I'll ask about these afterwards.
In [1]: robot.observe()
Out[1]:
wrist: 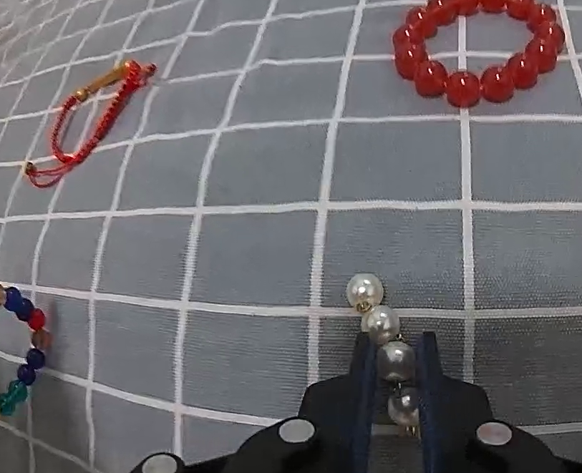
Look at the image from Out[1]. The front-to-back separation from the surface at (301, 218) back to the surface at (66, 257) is 35 millimetres.
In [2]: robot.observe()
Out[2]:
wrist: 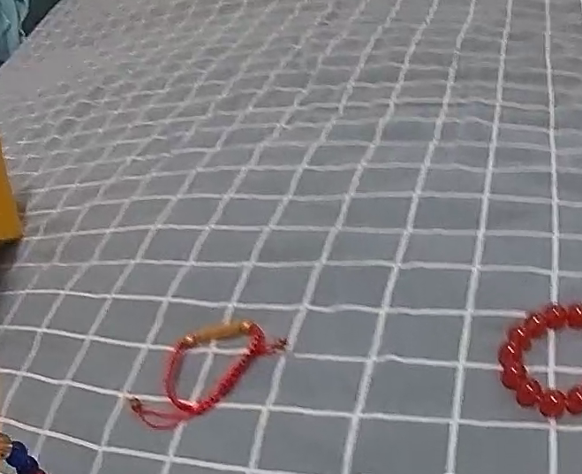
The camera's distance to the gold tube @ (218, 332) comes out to 325 millimetres.
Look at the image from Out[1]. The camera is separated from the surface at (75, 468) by 157 millimetres.
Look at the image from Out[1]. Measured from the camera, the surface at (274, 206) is 159 millimetres away.
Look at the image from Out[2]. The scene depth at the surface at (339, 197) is 403 millimetres.
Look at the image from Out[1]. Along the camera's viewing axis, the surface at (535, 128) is 138 millimetres out.
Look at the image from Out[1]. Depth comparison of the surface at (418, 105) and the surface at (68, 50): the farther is the surface at (68, 50).
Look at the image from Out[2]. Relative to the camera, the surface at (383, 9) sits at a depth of 676 millimetres.
